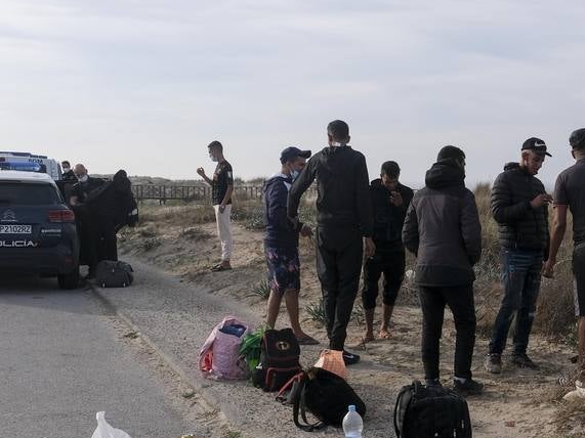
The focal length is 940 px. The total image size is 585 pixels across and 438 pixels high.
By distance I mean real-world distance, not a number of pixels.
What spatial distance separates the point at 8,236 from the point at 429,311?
7967mm

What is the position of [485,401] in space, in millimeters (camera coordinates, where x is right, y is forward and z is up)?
(1448, 6927, -1382)

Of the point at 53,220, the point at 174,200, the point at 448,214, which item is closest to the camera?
the point at 448,214

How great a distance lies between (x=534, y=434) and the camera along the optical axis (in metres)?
6.00

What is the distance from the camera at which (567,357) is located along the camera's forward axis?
8.43m

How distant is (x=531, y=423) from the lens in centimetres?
624

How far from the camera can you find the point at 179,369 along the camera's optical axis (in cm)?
857

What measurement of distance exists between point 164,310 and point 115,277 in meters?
2.75

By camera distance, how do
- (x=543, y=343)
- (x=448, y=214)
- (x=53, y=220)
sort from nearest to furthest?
(x=448, y=214) < (x=543, y=343) < (x=53, y=220)

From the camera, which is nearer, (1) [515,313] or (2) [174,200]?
(1) [515,313]

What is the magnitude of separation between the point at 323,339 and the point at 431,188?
2.91 metres

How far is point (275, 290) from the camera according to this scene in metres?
9.18

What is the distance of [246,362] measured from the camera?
317 inches

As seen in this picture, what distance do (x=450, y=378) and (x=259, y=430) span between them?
1951 millimetres

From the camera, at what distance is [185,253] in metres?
19.7

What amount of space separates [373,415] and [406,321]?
13.0 ft

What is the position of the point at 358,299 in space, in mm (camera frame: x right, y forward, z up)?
(834, 11911, -1022)

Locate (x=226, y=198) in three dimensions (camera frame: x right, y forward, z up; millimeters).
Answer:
(-1028, 15531, 326)

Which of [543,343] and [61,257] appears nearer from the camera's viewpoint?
[543,343]

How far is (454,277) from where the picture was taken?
7.14m

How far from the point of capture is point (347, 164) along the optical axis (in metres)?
8.18

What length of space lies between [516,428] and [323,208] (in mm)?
2813

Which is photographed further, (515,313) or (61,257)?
(61,257)
